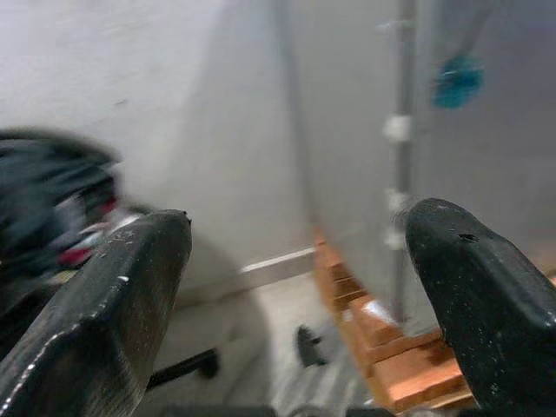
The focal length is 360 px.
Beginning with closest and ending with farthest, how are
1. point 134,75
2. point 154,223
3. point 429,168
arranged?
point 154,223
point 429,168
point 134,75

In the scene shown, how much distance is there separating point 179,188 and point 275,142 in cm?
28.0

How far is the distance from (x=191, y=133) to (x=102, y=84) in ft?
0.71

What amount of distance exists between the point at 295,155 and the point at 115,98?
463 millimetres

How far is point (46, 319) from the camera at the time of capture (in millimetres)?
57

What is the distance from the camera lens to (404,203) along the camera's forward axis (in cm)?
54.0

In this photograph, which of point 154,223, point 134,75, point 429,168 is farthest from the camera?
point 134,75

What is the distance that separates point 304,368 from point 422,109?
0.73 m

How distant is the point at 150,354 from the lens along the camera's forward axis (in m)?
0.07

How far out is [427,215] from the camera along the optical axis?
0.09 meters

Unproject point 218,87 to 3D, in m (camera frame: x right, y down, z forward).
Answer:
(-0.147, -0.287, 0.846)

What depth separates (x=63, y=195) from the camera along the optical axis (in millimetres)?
638

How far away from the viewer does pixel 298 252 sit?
1151 millimetres

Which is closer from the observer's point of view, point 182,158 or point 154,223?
point 154,223

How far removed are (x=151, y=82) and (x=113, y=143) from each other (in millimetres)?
175

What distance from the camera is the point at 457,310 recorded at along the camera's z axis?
76mm

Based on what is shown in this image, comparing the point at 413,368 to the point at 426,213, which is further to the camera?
the point at 413,368

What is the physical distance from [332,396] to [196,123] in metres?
0.74

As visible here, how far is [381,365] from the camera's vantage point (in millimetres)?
825

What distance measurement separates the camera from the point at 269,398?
861 millimetres

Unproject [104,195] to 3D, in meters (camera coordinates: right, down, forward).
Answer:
(-0.351, -0.023, 0.706)

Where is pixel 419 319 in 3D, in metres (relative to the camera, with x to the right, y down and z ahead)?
(0.267, 0.215, 0.675)
